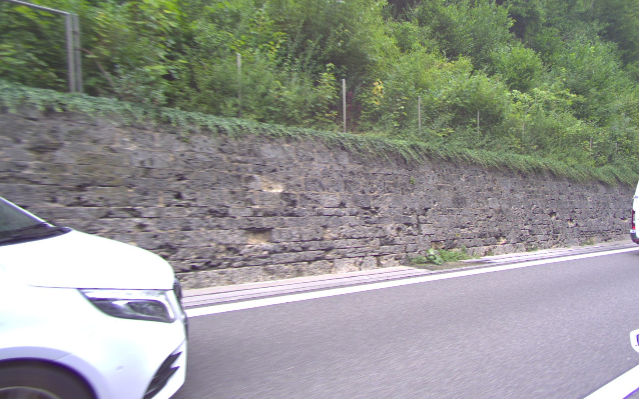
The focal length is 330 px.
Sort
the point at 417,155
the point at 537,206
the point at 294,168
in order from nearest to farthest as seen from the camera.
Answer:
the point at 294,168 → the point at 417,155 → the point at 537,206

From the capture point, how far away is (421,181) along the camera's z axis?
8.56m

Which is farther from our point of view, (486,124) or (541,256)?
(486,124)

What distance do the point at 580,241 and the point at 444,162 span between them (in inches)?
270

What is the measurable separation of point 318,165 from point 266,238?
1944 mm

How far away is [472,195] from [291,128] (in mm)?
5689

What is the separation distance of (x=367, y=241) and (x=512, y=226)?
18.3ft

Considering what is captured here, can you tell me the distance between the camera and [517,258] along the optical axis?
27.7 ft

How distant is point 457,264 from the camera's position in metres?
7.40

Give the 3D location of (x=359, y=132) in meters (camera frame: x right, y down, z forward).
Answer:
(1.17, -1.88, 9.64)

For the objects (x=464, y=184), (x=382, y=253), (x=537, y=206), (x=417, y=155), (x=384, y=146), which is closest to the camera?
(x=382, y=253)

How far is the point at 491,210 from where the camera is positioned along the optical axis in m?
9.65

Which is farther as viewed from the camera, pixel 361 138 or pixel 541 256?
pixel 541 256

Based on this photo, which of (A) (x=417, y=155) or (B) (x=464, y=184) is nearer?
(A) (x=417, y=155)

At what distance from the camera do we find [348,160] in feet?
24.6

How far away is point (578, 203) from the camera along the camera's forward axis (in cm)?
1266

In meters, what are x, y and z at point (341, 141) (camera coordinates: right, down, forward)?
(0.50, -1.24, 7.43)

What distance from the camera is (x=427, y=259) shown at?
7878 mm

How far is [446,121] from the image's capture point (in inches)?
409

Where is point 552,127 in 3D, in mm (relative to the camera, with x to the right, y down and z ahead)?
(9325, -2753, 13182)

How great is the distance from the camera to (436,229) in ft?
27.4

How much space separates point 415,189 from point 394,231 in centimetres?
134

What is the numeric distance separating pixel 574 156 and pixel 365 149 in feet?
36.8
